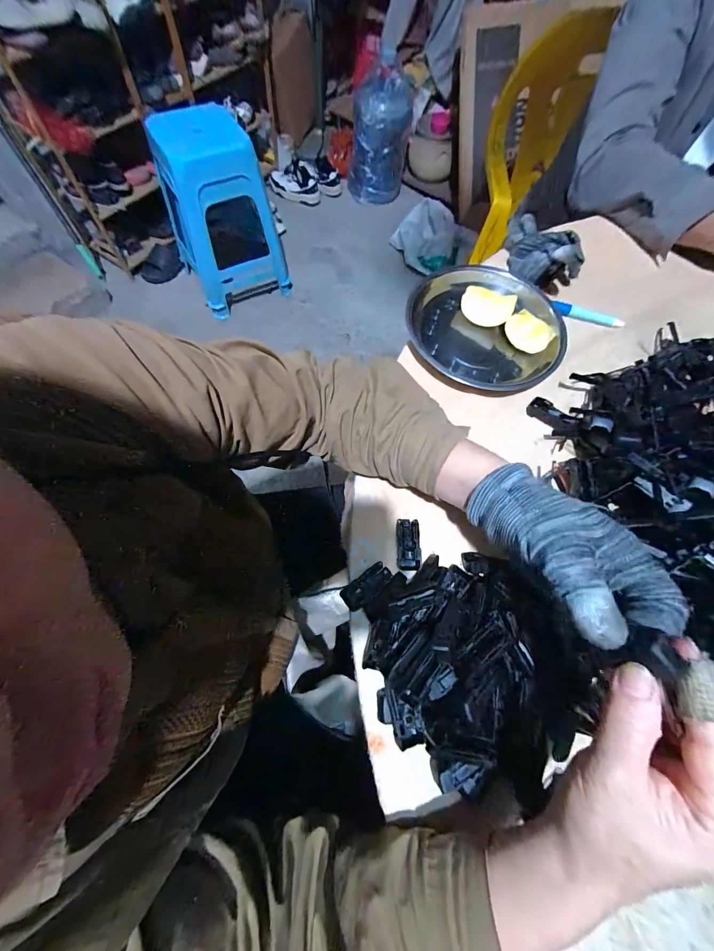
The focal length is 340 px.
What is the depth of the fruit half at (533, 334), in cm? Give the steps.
Opposite edges: (508, 318), (547, 347)
True size ≈ 5.8 cm
Apparent size = √((547 − 508)² + (347 − 318)²) = 49 px
Depth = focal length × true size ÷ apparent size = 340 × 5.8 ÷ 49 = 40.2 cm
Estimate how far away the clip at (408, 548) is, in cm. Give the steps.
Opposite edges: (407, 519), (409, 571)
True size ≈ 4.9 cm
Apparent size = √((409 − 407)² + (571 − 519)²) = 52 px
Depth = focal length × true size ÷ apparent size = 340 × 4.9 ÷ 52 = 32.0 cm
